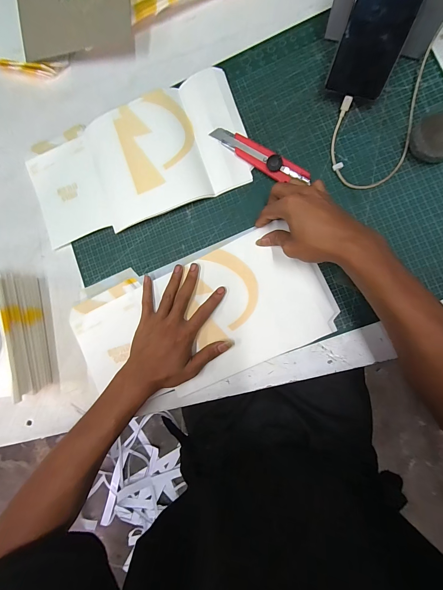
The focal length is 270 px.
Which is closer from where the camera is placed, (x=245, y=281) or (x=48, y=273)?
(x=245, y=281)

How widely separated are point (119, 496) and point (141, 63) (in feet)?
4.582

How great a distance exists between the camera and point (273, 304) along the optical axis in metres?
0.376

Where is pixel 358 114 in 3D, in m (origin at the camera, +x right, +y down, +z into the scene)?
(0.197, -0.259, 0.382)

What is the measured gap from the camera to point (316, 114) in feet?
1.280

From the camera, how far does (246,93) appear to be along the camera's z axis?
1.338 ft

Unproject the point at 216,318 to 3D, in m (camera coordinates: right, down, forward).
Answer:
(-0.008, 0.033, 0.386)

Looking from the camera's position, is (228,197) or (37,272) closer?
(228,197)

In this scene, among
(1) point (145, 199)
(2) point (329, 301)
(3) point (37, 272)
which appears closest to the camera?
(2) point (329, 301)

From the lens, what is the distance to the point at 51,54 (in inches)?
18.03

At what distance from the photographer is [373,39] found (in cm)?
33.3

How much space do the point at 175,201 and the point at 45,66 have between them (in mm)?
346

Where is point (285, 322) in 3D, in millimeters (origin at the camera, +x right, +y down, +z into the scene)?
(90, 39, 373)

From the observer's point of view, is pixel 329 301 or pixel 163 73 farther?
pixel 163 73

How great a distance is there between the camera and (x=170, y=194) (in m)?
0.401

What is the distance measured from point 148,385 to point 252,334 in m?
0.156

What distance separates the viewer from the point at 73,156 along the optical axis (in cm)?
43.5

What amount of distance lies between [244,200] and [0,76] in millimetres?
492

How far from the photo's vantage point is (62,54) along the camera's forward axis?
45.3 cm

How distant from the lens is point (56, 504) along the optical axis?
306 mm

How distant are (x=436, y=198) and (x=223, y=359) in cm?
36.6

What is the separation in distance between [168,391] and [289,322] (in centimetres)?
20.2

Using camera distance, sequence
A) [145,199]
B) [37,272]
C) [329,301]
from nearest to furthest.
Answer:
[329,301] < [145,199] < [37,272]
